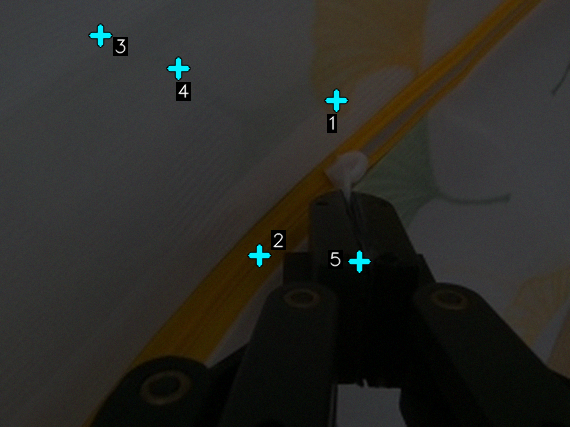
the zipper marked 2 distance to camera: 107 mm
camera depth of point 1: 139 mm
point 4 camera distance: 124 mm
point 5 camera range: 81 mm
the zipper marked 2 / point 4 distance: 58 mm
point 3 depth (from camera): 116 mm
